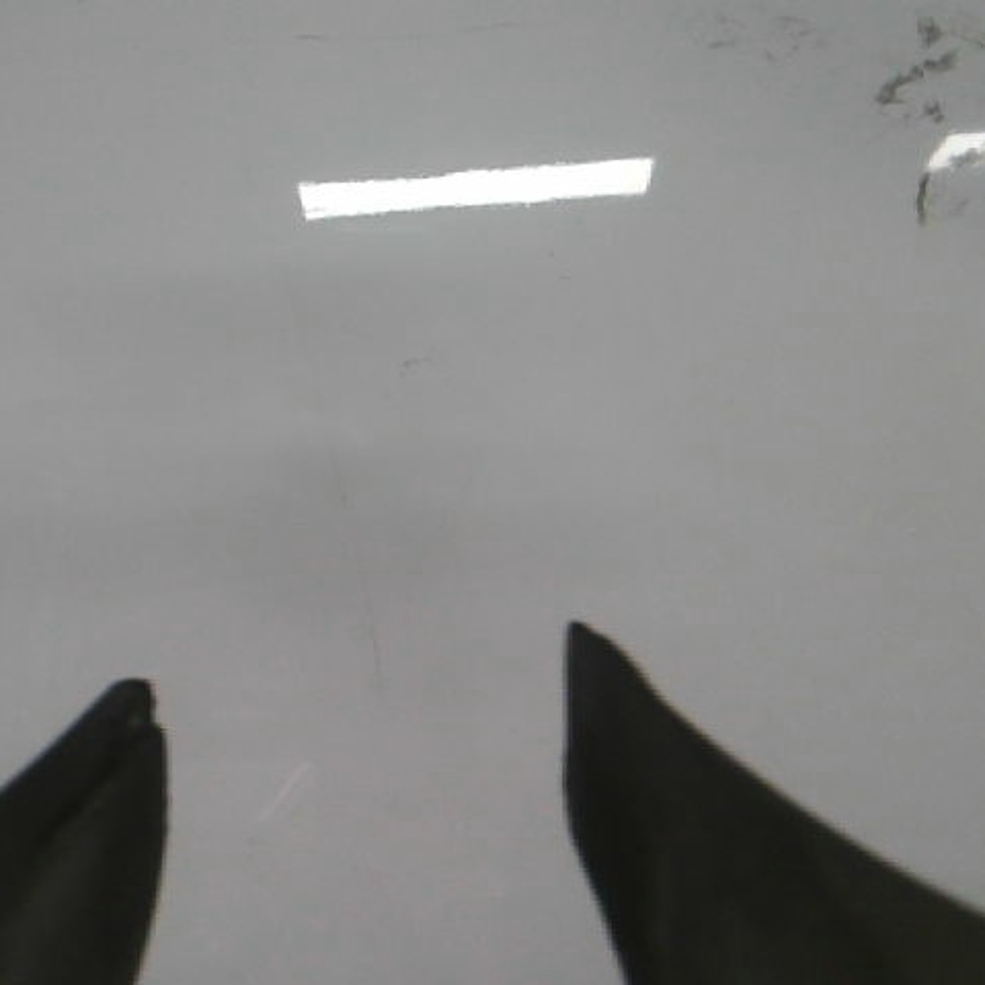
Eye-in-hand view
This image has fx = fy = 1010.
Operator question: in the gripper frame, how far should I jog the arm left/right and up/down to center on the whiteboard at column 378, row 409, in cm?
right by 0.4 cm; down by 2.5 cm

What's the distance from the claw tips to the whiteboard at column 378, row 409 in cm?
approx. 21.3 cm

